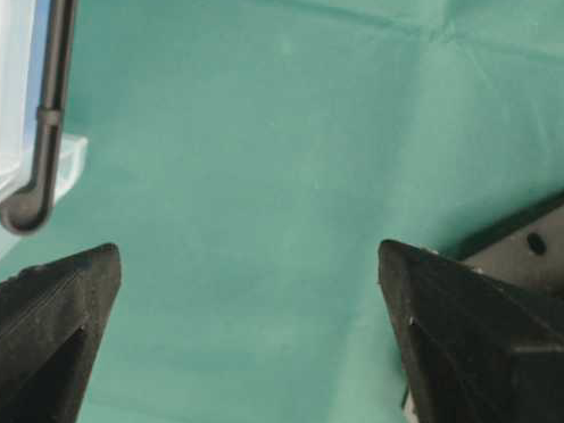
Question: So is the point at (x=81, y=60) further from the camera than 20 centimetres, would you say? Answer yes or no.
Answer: Yes.

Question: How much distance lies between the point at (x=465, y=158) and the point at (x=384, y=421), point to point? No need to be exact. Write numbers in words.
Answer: Sixteen centimetres.

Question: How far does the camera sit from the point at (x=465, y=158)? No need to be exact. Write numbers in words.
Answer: Thirty-eight centimetres.

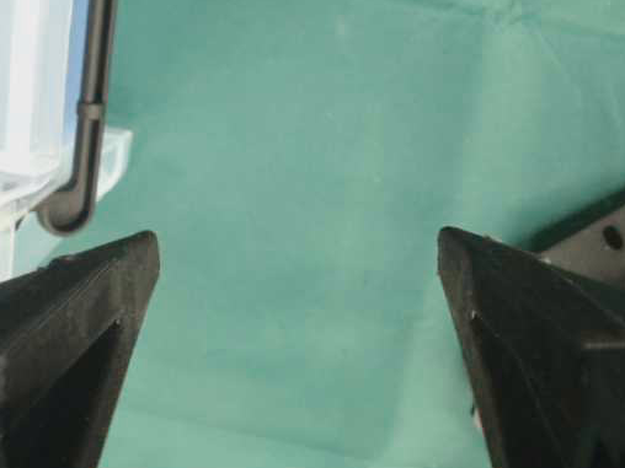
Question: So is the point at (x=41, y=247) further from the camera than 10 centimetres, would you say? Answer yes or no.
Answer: Yes.

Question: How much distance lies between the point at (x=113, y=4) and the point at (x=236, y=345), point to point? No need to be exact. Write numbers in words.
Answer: Twenty-one centimetres.

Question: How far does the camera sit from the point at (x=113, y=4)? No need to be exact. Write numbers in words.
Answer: Twenty-seven centimetres.

